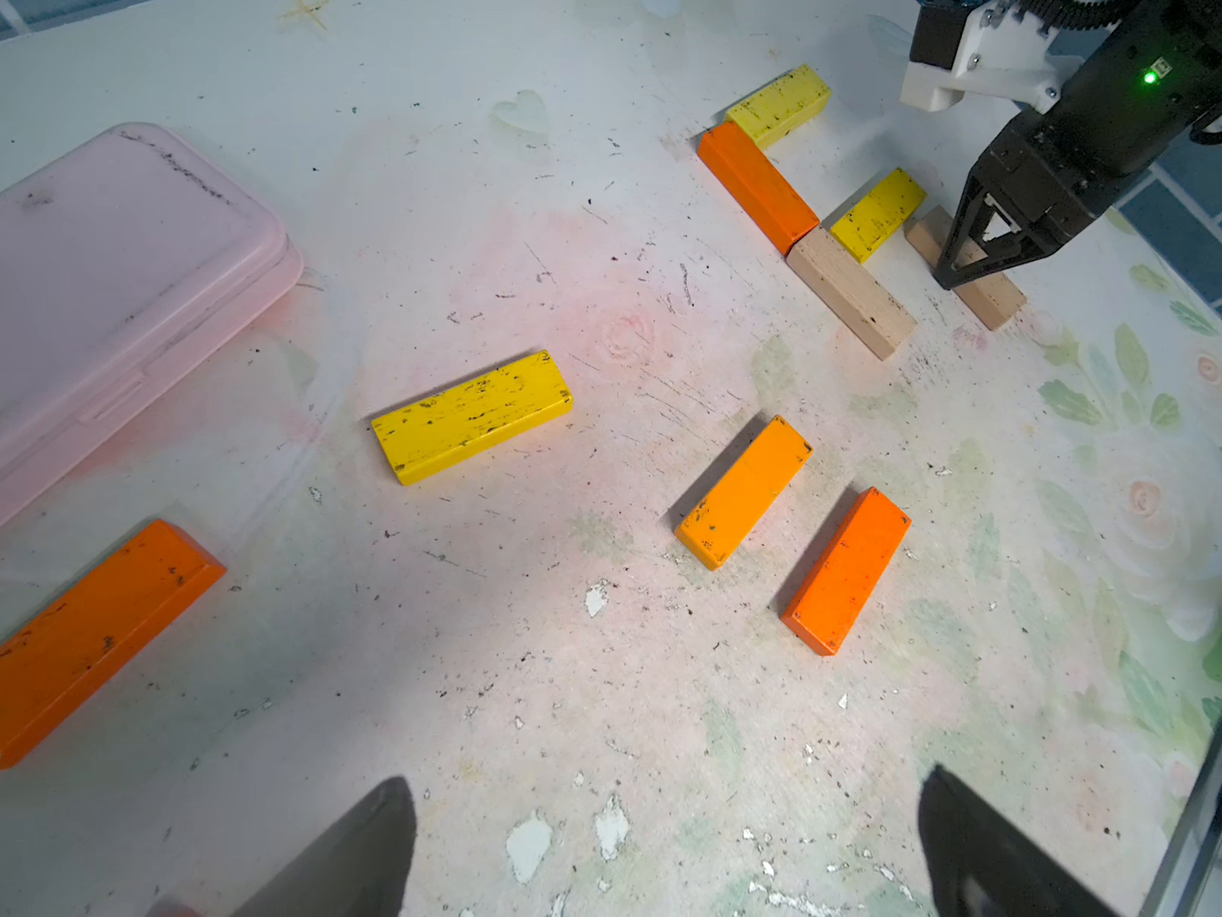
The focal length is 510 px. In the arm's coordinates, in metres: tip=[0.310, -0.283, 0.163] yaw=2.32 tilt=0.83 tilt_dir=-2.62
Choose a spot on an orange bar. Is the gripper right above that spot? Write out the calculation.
Orange bar: pixel (731, 154)
Going straight down, the gripper lands at: (588, 721)
Gap right in the picture ≈ 0.072 m
Gap up in the picture ≈ 0.308 m
Picture right, in the arm's axes = (cos(yaw), sin(yaw)) = (cos(2.32), sin(2.32)) = (-0.681, 0.732)
Picture up, in the arm's axes = (-sin(yaw), cos(yaw)) = (-0.732, -0.681)
Move = gap right × picture right + gap up × picture up = 0.072 × (-0.681, 0.732) + 0.308 × (-0.732, -0.681) = (-0.274, -0.157) m
New position = tip + move = (0.310, -0.283) + (-0.274, -0.157) = (0.036, -0.440) m
Distance to move = √((-0.274)² + (-0.157)²) = 0.316 m
Lined up (within 0.02 m)? 0.316 ≥ 0.02, so no
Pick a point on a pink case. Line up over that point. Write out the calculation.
Pink case: pixel (114, 265)
Going straight down, the gripper lands at: (588, 721)
Gap right in the picture ≈ -0.205 m
Gap up in the picture ≈ 0.169 m
Picture right, in the arm's axes = (cos(yaw), sin(yaw)) = (cos(2.32), sin(2.32)) = (-0.681, 0.732)
Picture up, in the arm's axes = (-sin(yaw), cos(yaw)) = (-0.732, -0.681)
Move = gap right × picture right + gap up × picture up = -0.205 × (-0.681, 0.732) + 0.169 × (-0.732, -0.681) = (0.016, -0.265) m
New position = tip + move = (0.310, -0.283) + (0.016, -0.265) = (0.326, -0.548) m
Distance to move = √(0.016² + (-0.265)²) = 0.265 m
Already lined up (within 0.02 m)? 0.265 ≥ 0.02, so no
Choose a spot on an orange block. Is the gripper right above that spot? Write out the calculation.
Orange block: pixel (843, 578)
Going straight down, the gripper lands at: (588, 721)
Gap right in the picture ≈ 0.127 m
Gap up in the picture ≈ 0.063 m
Picture right, in the arm's axes = (cos(yaw), sin(yaw)) = (cos(2.32), sin(2.32)) = (-0.681, 0.732)
Picture up, in the arm's axes = (-sin(yaw), cos(yaw)) = (-0.732, -0.681)
Move = gap right × picture right + gap up × picture up = 0.127 × (-0.681, 0.732) + 0.063 × (-0.732, -0.681) = (-0.133, 0.050) m
New position = tip + move = (0.310, -0.283) + (-0.133, 0.050) = (0.177, -0.233) m
Distance to move = √((-0.133)² + 0.050²) = 0.142 m
Lined up (within 0.02 m)? 0.142 ≥ 0.02, so no
